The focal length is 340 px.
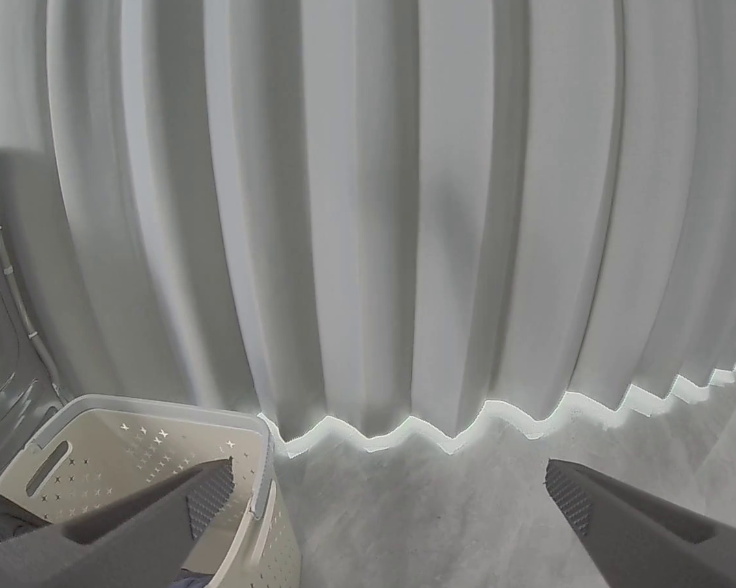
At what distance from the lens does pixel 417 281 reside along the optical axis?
711mm

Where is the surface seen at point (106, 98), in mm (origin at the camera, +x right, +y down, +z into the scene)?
(-549, -406, 543)

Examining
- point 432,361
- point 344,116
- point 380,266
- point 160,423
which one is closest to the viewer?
point 160,423

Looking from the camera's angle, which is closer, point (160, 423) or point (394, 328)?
point (160, 423)

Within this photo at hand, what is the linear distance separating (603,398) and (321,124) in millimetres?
962

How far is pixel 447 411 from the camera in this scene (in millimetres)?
780

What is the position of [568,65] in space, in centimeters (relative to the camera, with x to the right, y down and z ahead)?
(36.9, -42.8, 49.4)

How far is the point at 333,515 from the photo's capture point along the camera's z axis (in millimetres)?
622

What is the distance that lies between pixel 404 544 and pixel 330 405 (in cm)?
38.5

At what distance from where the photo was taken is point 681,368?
79.3 centimetres

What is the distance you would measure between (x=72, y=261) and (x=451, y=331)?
914 millimetres

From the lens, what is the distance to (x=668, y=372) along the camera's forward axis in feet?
2.427

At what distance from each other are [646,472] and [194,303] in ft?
3.643

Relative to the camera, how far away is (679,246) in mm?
628

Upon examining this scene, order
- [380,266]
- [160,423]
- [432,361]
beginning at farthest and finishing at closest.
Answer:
[432,361]
[380,266]
[160,423]

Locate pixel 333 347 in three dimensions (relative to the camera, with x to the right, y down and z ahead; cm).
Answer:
(-7.8, 12.1, 76.0)

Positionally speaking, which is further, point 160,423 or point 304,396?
point 304,396

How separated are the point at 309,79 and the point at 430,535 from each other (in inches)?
35.19

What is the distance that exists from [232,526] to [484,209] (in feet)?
2.529

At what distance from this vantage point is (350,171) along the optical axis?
57.8 centimetres

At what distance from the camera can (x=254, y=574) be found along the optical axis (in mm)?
299

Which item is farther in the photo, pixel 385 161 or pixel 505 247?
pixel 505 247

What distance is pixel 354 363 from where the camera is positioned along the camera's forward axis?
74.5cm
